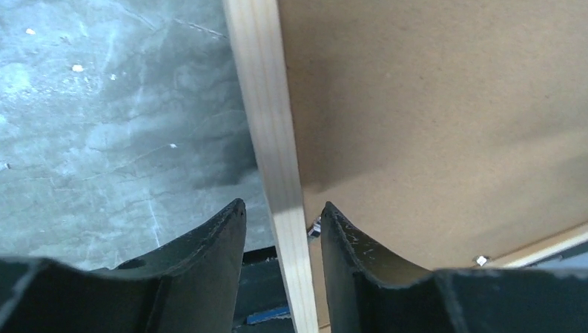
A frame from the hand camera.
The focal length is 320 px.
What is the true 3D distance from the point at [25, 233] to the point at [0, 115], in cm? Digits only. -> 5.9
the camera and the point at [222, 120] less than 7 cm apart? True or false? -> false
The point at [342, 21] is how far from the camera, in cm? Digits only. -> 12.1
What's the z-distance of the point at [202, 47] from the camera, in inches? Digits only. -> 4.8
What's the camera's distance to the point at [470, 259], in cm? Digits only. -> 25.5
